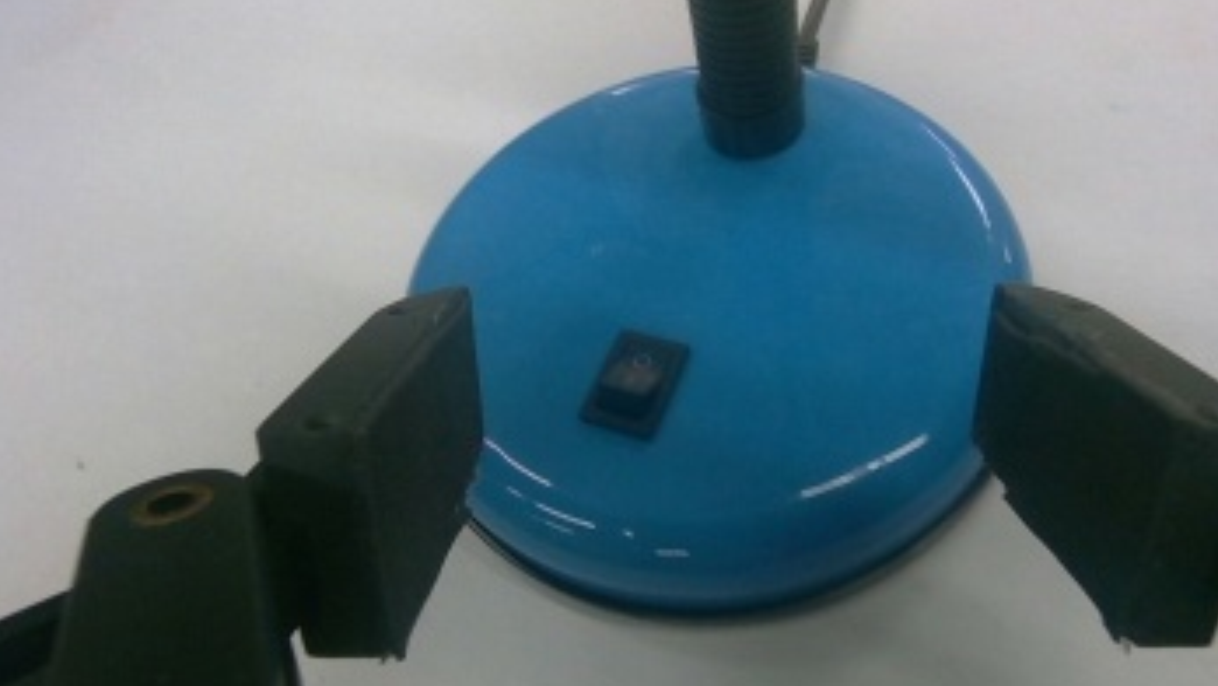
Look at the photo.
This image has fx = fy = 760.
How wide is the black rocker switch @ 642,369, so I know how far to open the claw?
0.6 inches.
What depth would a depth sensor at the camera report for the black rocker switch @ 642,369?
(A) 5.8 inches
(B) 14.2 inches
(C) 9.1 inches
A
